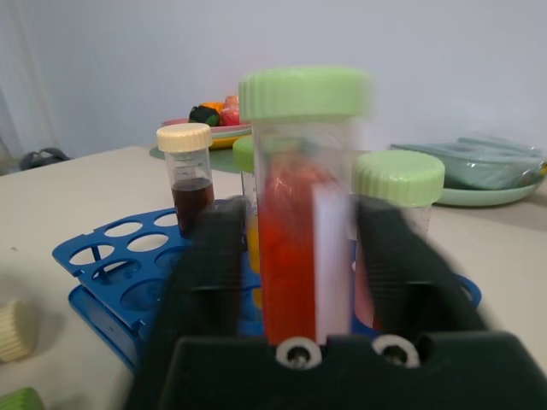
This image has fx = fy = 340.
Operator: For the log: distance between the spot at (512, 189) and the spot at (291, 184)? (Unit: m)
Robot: 0.366
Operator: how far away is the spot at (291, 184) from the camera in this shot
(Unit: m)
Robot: 0.097
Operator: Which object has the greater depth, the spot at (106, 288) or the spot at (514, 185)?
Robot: spot at (514, 185)
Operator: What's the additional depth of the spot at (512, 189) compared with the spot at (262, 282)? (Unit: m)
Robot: 0.246
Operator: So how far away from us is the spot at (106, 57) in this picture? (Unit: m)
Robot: 0.885
